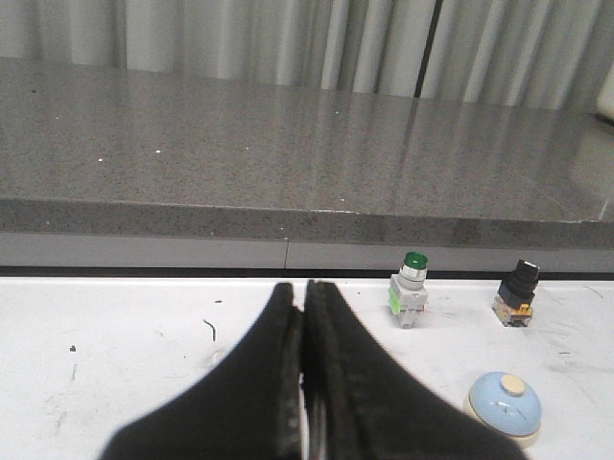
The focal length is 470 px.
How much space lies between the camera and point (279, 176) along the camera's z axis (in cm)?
61.1

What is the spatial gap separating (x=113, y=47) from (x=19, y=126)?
468 millimetres

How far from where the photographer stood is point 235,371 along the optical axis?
0.077m

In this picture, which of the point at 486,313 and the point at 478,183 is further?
the point at 478,183

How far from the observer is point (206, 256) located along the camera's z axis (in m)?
0.546

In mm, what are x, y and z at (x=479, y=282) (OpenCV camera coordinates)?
(224, 96, 618)

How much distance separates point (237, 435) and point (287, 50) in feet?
3.517

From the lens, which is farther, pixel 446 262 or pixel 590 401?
pixel 446 262

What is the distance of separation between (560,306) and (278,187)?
382mm

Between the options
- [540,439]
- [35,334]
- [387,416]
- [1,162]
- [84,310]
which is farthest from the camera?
[1,162]

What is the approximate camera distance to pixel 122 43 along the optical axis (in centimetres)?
104.5

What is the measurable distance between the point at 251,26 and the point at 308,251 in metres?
0.685

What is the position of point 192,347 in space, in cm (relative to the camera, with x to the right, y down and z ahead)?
(-11.0, 13.3, 45.2)

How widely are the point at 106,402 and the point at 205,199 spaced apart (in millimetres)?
223

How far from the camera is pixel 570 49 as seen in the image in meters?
1.162

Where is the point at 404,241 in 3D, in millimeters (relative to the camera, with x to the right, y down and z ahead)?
(117, 39, 570)

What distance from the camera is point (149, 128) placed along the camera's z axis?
28.02 inches

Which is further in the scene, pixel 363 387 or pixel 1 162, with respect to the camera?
pixel 1 162

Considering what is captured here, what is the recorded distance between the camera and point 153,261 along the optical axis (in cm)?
53.9

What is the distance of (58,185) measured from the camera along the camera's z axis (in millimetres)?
509

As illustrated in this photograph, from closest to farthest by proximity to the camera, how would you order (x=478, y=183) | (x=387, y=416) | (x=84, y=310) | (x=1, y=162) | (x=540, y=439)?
(x=387, y=416)
(x=540, y=439)
(x=84, y=310)
(x=1, y=162)
(x=478, y=183)

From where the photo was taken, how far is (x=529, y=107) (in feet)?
4.033

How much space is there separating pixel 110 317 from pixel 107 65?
75.8cm
